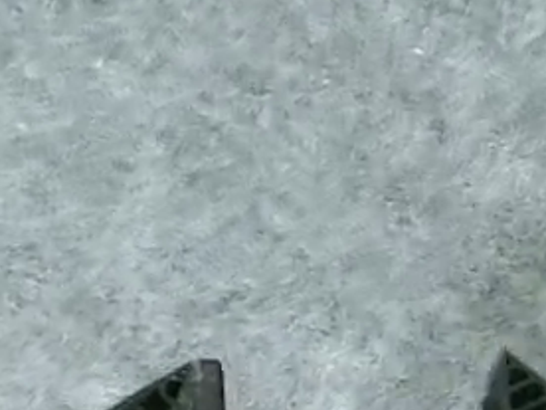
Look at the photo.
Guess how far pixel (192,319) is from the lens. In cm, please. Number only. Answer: 19.4
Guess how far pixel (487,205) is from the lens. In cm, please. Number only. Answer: 18.5
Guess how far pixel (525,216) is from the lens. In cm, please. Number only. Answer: 18.6
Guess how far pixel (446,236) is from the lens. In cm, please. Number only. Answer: 18.7
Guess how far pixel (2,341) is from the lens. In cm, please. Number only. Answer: 19.6
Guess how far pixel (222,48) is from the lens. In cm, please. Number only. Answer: 18.0
